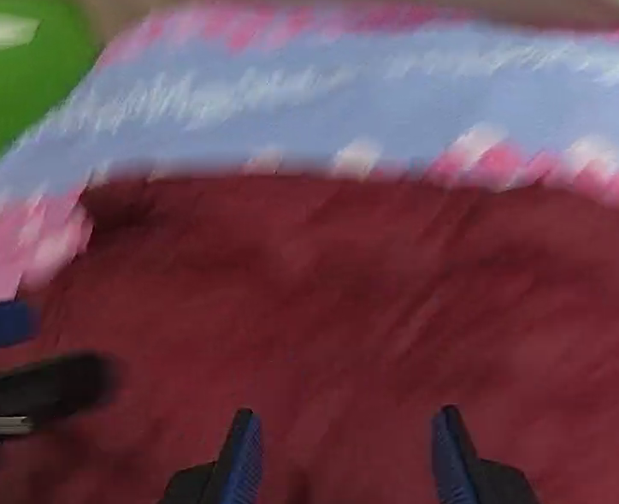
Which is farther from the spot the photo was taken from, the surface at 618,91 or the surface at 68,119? Between the surface at 618,91 and the surface at 68,119, the greater distance from the camera belongs to the surface at 68,119.
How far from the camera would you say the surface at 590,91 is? The distance between the lens and the surface at 590,91 is 40.2 centimeters.
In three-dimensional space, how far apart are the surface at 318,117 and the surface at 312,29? The estimated distance from the surface at 312,29 to the surface at 318,117 is 19.7 centimeters.
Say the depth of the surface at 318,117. The depth of the surface at 318,117 is 50.2 centimeters.
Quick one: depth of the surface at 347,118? The camera is separated from the surface at 347,118 by 48.5 centimeters.
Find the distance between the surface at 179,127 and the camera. Seen from the camera, the surface at 179,127 lies at a depth of 57.6 centimeters.
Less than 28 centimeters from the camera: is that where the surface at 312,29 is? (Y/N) N
